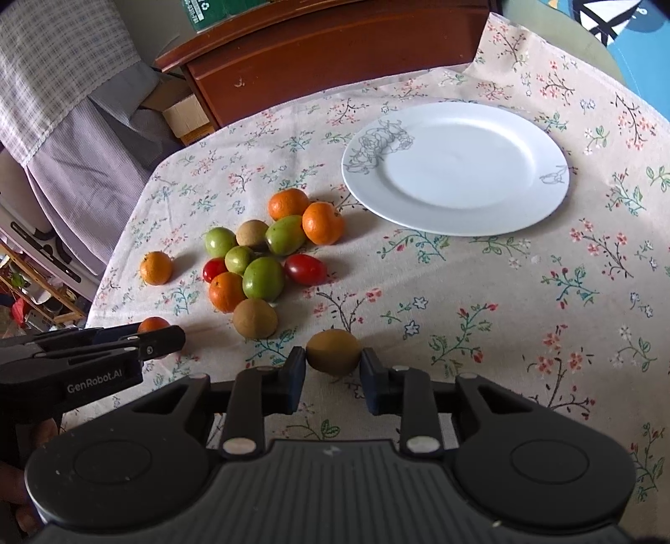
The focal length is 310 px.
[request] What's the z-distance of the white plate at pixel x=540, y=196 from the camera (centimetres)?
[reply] 19.1 cm
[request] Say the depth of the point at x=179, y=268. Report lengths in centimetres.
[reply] 27.7 cm
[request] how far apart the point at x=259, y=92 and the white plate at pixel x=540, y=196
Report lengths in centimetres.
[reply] 38.3 cm
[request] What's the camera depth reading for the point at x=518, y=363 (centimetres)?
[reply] 14.6 cm
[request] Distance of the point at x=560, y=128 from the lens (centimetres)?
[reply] 23.7 cm
